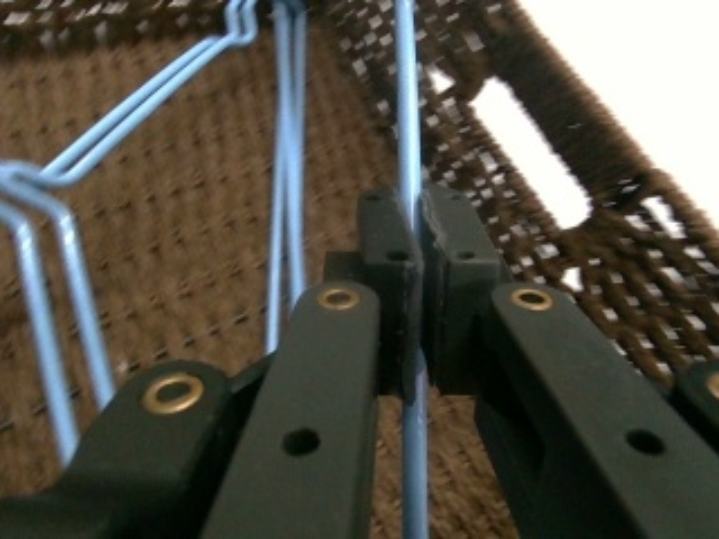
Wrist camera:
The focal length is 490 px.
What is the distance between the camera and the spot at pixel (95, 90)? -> Around 9.7 inches
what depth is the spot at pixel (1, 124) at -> Around 8.9 inches
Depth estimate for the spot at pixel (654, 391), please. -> Around 2.3 inches
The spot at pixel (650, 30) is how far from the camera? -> Around 18.0 inches
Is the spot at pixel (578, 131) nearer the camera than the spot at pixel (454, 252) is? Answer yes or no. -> No
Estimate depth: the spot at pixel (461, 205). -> Around 4.2 inches
